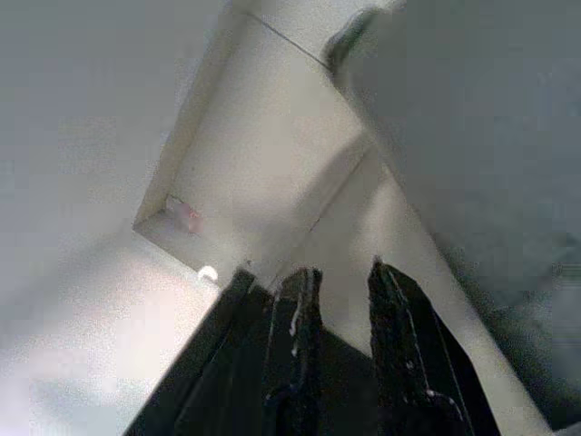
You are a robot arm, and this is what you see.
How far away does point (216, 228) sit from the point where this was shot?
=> 69.5 cm
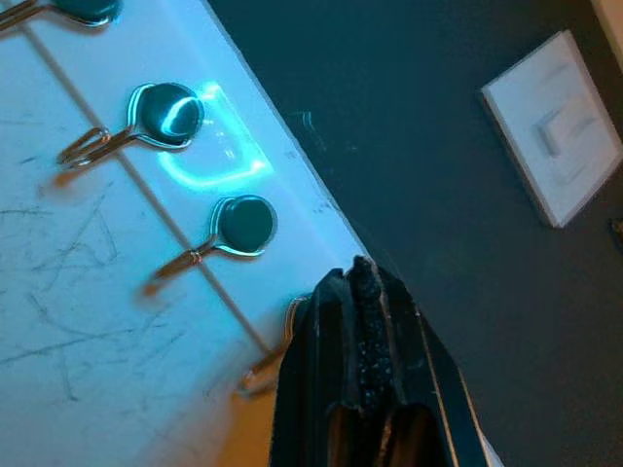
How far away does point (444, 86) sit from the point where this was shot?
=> 18.0 cm
